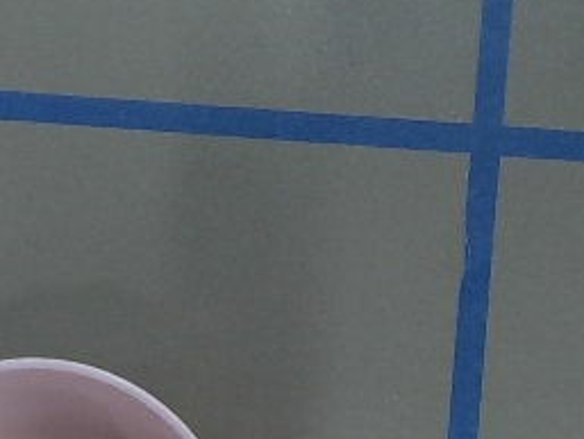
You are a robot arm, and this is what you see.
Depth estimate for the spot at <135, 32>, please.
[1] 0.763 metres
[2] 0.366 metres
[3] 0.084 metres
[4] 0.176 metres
2
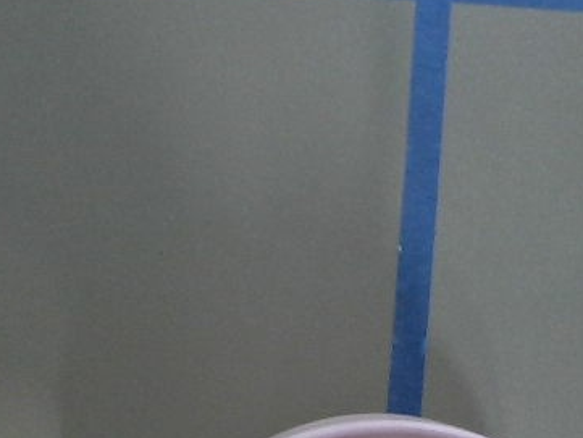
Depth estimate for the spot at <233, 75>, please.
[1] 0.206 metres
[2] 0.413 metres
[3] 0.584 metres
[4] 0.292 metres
1
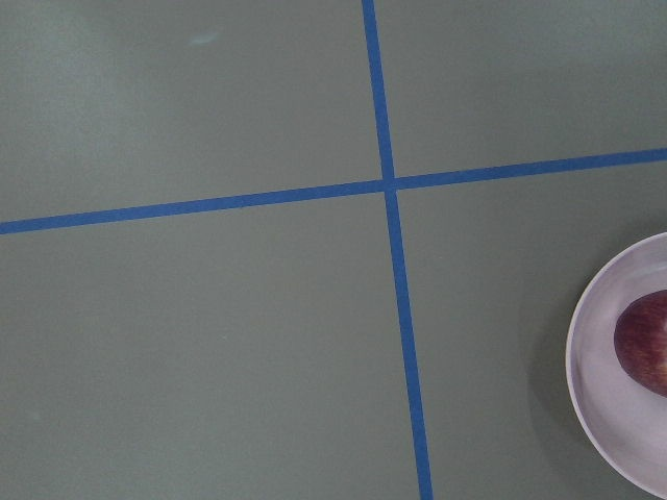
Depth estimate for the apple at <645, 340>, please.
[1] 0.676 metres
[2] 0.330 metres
2
